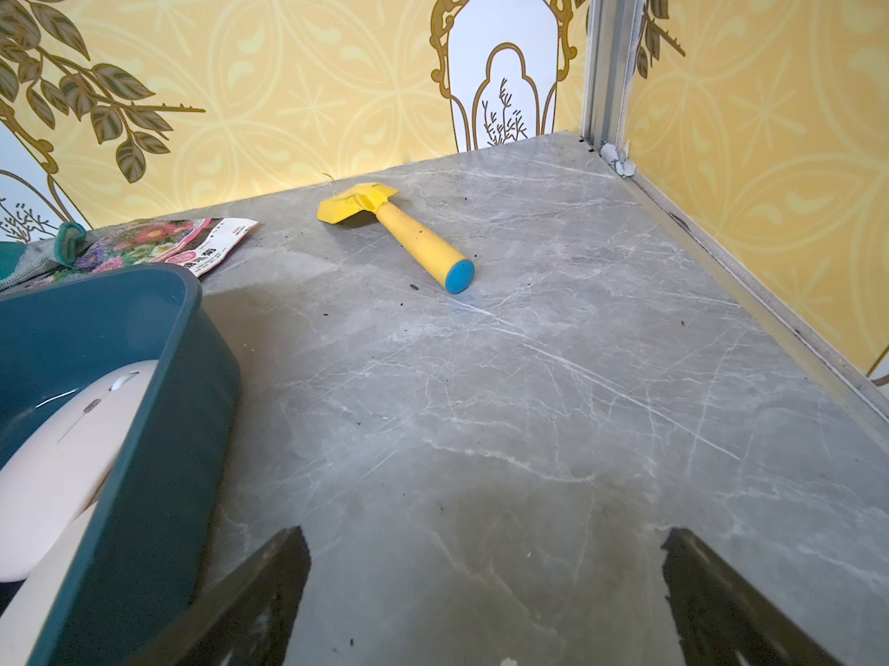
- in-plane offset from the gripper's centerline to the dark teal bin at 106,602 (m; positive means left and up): +0.109, -0.029
